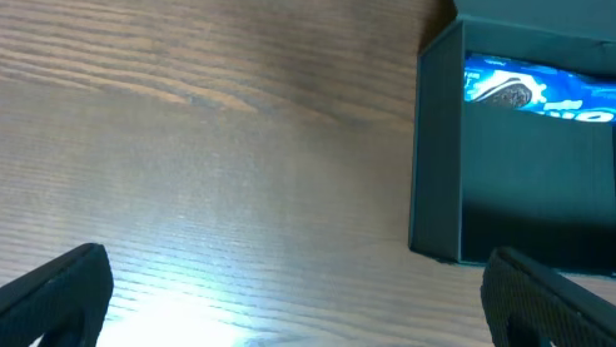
the blue packet located at (506, 83) left-right relation to gripper: right
the blue packet located at (506, 83) z distance from camera (cm): 33.5
